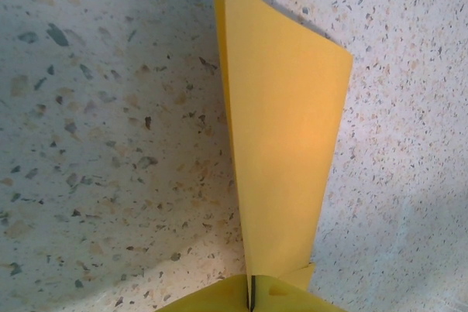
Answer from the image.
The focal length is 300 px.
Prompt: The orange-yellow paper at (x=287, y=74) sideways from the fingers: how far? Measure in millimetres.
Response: 12 to the right

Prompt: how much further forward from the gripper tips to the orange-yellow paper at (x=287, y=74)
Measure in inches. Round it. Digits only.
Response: 2

